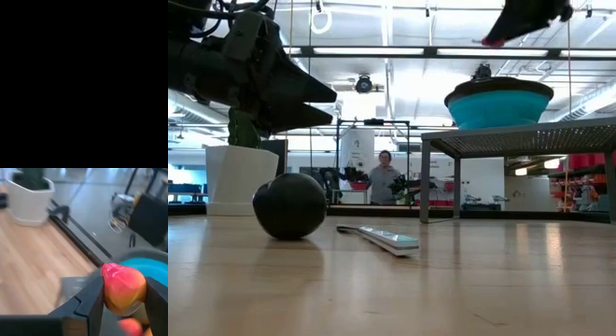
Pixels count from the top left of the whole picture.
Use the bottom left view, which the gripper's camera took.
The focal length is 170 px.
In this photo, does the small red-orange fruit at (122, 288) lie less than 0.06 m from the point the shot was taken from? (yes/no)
no
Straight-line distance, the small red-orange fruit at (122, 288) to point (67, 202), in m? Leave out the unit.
2.73
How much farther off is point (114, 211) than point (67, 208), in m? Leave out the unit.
2.12
